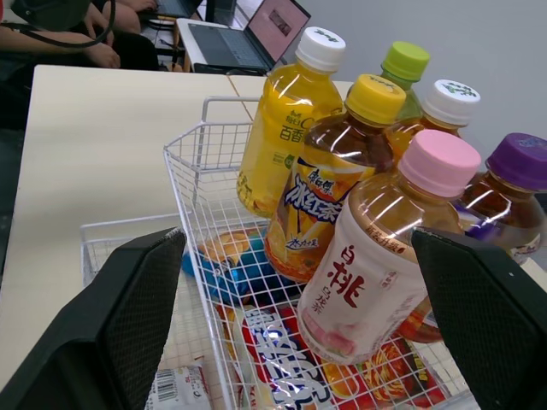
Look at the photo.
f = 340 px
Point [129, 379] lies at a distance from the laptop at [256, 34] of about 151.2 centimeters.
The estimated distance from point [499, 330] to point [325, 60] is 21.1 centimeters.
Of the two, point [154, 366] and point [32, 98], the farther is point [32, 98].
